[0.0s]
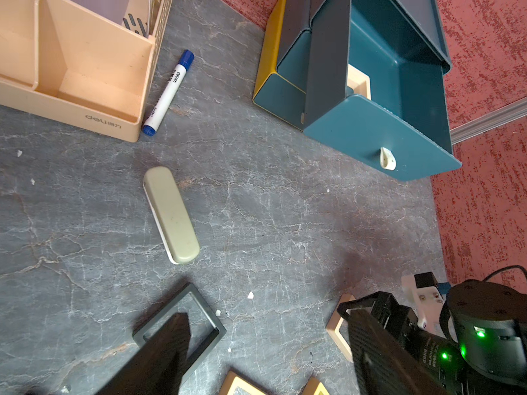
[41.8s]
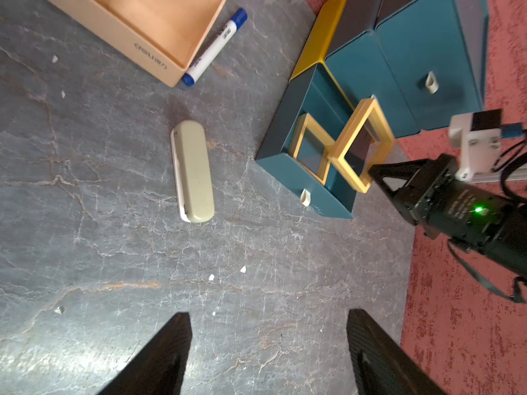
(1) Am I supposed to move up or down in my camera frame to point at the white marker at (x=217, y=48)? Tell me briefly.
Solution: Up, in the image.
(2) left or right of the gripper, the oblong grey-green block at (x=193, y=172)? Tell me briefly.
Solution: Going by the photo, left.
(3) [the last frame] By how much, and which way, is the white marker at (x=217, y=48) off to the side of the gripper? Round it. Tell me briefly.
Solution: It comes to 0.07 meters left.
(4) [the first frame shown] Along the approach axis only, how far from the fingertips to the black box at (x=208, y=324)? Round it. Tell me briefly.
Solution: Looks like 0.11 meters.
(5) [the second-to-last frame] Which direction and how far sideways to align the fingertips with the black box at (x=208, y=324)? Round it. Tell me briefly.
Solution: For the black box at (x=208, y=324): 0.07 meters left.
